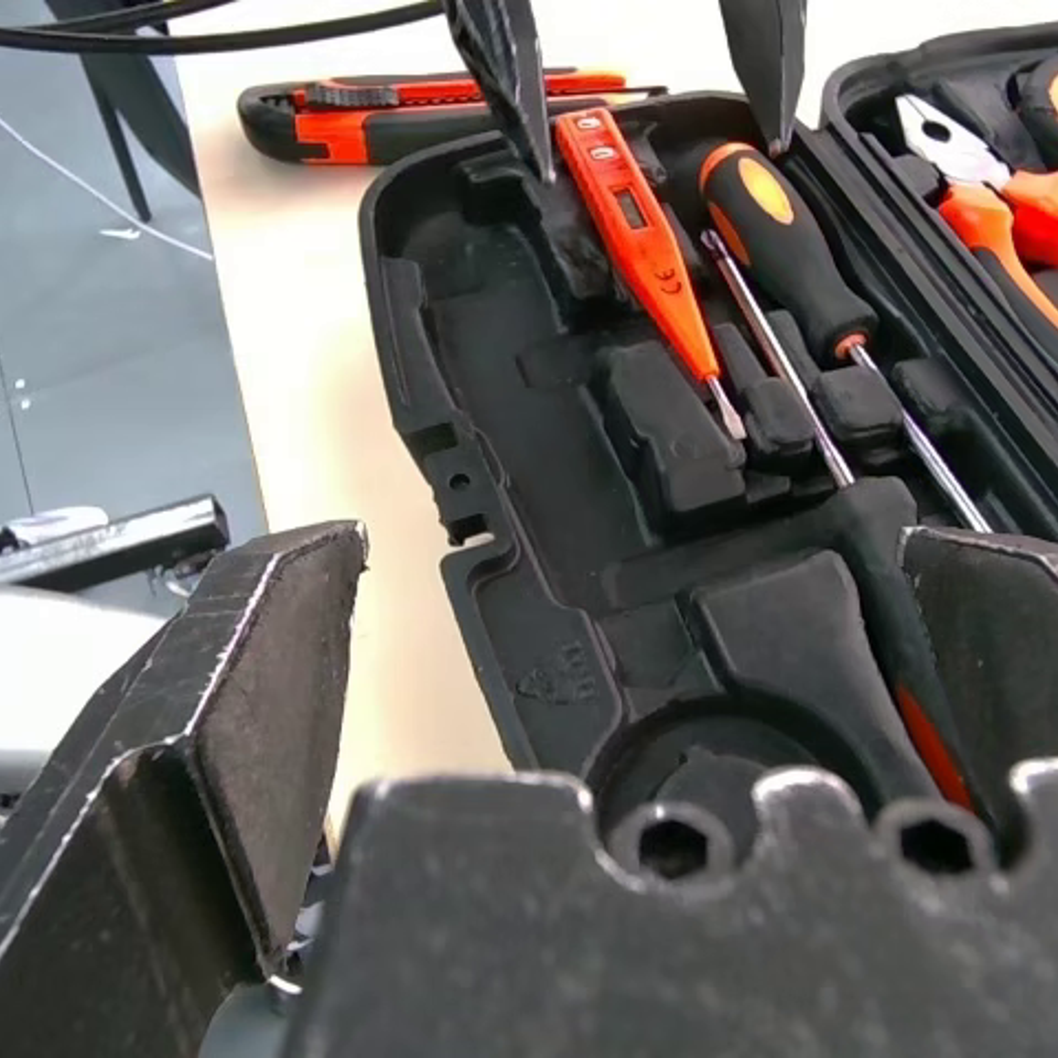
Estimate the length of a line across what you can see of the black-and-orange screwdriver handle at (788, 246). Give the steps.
Actual size ≈ 2.3 cm
Edges: (750, 272), (818, 226)
Apparent size = √((818 - 750)² + (272 - 226)²) = 82 px
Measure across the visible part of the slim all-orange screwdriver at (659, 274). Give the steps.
Actual size ≈ 1.6 cm
Edges: (631, 288), (685, 262)
Apparent size = √((685 - 631)² + (288 - 262)²) = 60 px
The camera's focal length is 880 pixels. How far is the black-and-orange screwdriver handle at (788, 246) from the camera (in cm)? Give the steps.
Distance = focal length · actual size / apparent size = 880 · 2.3 / 82 = 24.7 cm
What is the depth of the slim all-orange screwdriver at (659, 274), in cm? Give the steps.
Distance = focal length · actual size / apparent size = 880 · 1.6 / 60 = 23.5 cm
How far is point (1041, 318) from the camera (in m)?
0.226
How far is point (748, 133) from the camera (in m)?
0.278
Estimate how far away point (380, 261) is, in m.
0.238
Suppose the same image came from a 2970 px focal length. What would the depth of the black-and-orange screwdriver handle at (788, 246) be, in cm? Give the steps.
Distance = focal length · actual size / apparent size = 2970 · 2.3 / 82 = 83.3 cm
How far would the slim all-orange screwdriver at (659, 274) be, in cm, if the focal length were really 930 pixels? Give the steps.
Distance = focal length · actual size / apparent size = 930 · 1.6 / 60 = 24.8 cm
